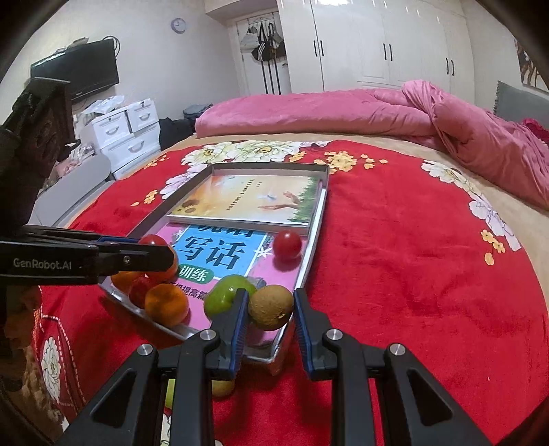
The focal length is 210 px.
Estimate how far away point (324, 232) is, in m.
0.232
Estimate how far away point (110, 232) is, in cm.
30.3
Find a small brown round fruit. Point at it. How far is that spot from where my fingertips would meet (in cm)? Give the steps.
Where the fingertips would meet: at (274, 297), depth ≈ 12.9 cm
Small brown round fruit: at (271, 304), depth ≈ 10.7 cm
Forward = object depth − fingertip depth = 10.7 − 12.9 = -2.2 cm
Right of the fingertips ≈ -0.1 cm
Down from the fingertips ≈ -0.3 cm
Straight-line distance = √(forward² + right² + down²) = √((-2.2)² + (-0.1)² + (-0.3)²) = 2.2 cm
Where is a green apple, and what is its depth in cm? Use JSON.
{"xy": [218, 301], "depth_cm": 13.0}
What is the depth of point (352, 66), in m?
1.667
